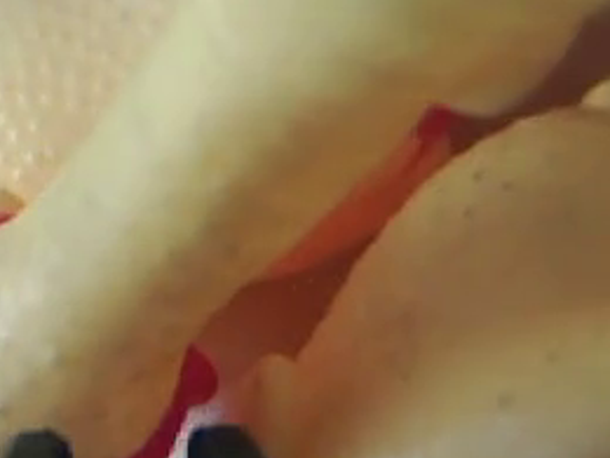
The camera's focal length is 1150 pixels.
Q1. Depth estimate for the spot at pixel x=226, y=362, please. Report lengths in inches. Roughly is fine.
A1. Roughly 7in from the viewpoint.

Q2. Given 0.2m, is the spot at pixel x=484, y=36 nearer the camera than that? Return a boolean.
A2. True

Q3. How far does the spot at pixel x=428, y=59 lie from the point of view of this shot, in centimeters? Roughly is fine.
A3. I'd estimate 9cm.

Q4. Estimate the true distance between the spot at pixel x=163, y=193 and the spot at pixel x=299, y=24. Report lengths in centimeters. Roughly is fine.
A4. Just about 3cm.

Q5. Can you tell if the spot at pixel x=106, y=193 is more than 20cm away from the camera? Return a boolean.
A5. False

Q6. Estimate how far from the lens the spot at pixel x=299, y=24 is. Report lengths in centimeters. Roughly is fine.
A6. Maybe 9cm.

